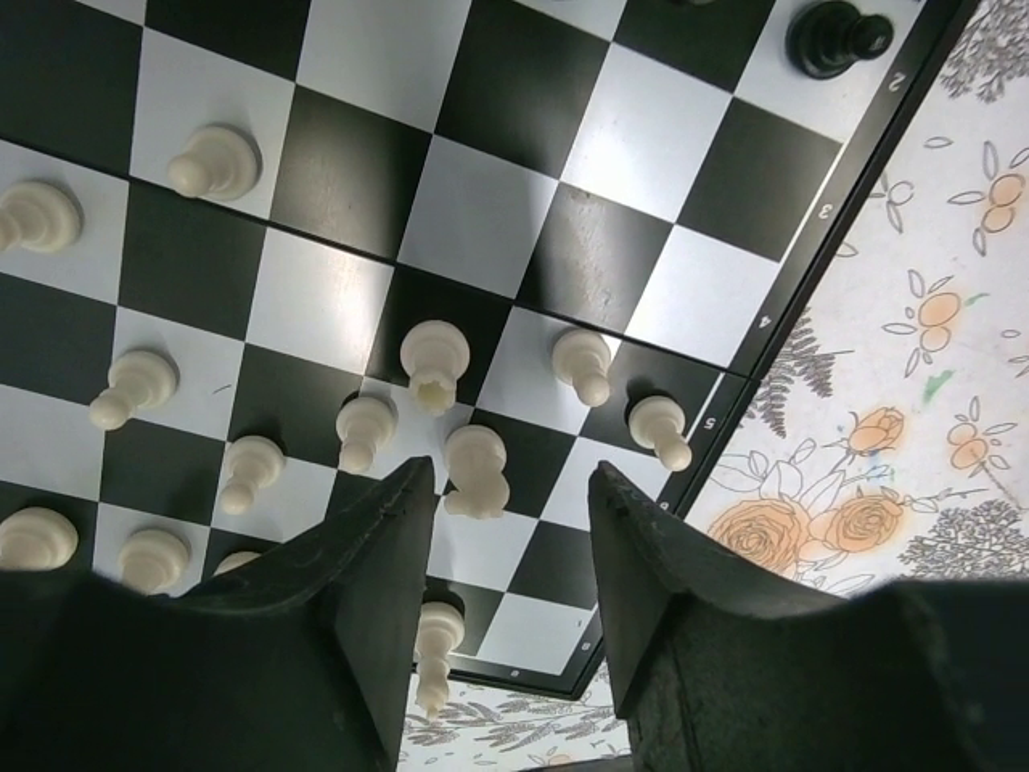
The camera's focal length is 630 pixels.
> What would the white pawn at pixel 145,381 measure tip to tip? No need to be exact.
2 centimeters
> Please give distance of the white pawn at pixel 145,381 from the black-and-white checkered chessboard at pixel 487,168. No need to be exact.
10 centimeters
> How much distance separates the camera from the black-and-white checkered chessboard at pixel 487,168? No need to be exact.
15 centimeters
